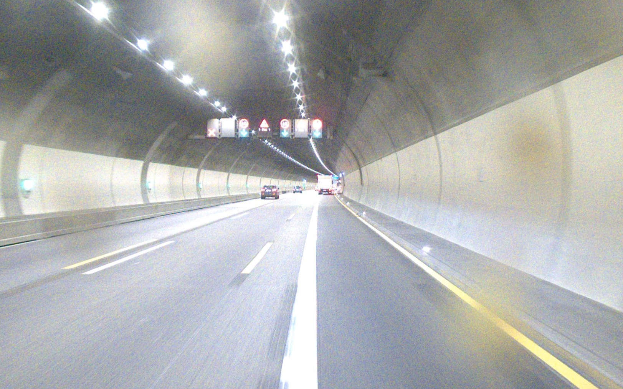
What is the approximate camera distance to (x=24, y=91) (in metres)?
24.6

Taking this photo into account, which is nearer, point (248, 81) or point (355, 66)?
point (355, 66)

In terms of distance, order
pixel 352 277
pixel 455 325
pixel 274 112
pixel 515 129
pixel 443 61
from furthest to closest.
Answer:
pixel 274 112, pixel 443 61, pixel 515 129, pixel 352 277, pixel 455 325

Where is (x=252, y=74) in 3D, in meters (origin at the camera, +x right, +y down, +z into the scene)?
(-3.72, -7.23, 39.16)

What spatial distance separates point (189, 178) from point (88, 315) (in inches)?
2196

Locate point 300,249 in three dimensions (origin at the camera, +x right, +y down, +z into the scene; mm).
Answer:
(-271, 1269, 15100)

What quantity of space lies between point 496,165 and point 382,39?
6438 mm

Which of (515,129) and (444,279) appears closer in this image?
(444,279)

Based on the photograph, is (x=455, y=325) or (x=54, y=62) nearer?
(x=455, y=325)

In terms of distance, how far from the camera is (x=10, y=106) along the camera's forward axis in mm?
24602

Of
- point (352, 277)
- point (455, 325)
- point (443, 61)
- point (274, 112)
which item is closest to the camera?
point (455, 325)

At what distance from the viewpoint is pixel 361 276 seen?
1063cm

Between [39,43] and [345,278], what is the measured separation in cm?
1724

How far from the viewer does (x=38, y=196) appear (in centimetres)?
2897

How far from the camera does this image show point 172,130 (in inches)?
1842

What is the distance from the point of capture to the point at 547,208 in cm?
1029

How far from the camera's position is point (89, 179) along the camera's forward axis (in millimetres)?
35432

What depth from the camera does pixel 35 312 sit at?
7232 mm

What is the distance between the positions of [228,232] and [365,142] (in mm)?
22423

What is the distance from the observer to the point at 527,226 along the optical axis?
1100 cm

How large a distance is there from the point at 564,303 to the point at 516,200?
4.50 metres

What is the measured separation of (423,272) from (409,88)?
9.68 meters

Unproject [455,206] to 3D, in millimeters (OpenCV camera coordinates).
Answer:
(4000, 314, 17124)
